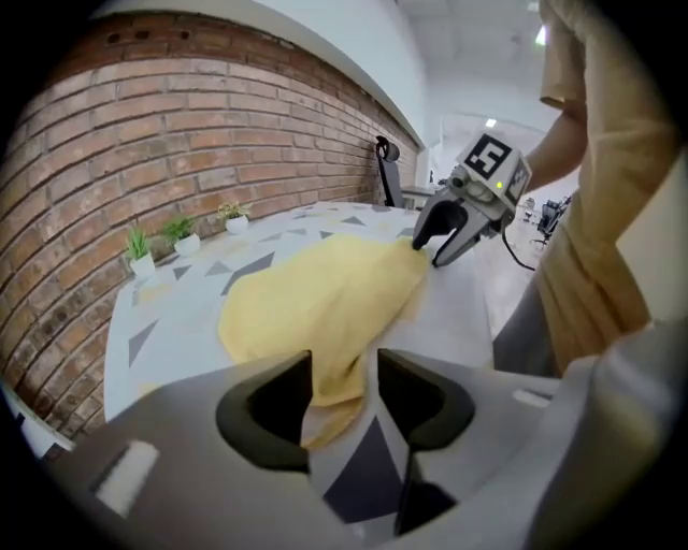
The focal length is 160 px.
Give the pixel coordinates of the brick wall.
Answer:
(162, 118)

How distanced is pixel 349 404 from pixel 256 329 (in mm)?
103

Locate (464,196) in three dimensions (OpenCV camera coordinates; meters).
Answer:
(0.171, -0.111, 0.188)

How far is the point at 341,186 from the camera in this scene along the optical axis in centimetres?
82.4

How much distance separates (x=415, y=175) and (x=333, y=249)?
286.8 cm

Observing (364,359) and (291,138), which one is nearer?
(364,359)

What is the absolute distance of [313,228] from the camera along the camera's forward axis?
0.395 m

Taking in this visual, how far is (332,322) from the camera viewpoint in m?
0.145

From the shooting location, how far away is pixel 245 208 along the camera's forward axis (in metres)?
0.381

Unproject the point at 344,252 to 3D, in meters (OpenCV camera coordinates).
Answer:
(-0.003, -0.033, 0.267)

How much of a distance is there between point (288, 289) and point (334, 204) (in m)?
0.571

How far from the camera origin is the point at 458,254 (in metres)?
0.198

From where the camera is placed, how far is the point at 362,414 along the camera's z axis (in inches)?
3.23

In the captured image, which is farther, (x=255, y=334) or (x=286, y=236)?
(x=286, y=236)

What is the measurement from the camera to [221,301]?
170 mm

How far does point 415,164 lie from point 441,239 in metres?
2.652

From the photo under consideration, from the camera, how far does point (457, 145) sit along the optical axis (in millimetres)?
2955

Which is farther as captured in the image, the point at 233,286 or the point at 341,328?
the point at 233,286
